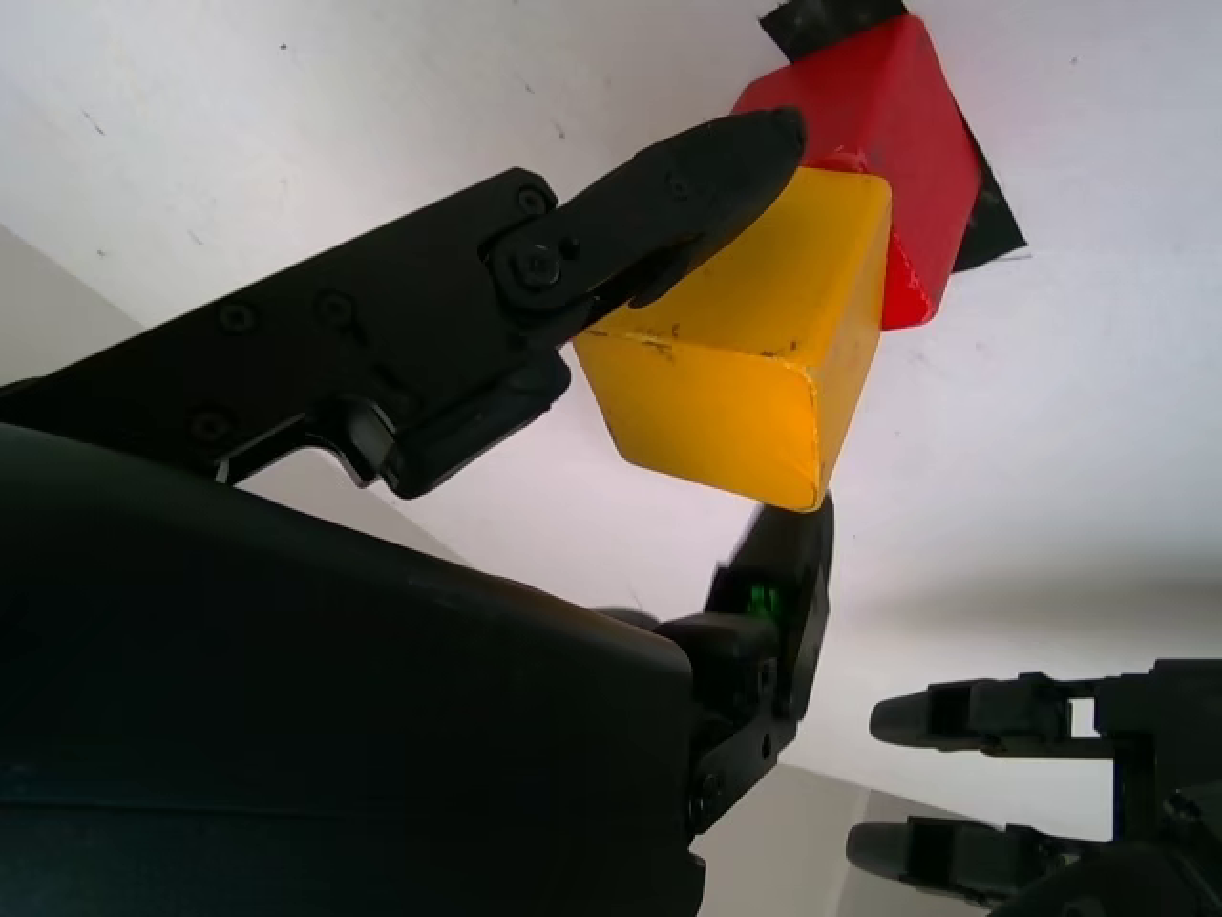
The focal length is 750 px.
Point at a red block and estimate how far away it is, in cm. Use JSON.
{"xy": [871, 94], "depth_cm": 14.7}
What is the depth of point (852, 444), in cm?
29.2
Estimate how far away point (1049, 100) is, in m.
0.162
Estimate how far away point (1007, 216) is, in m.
0.187
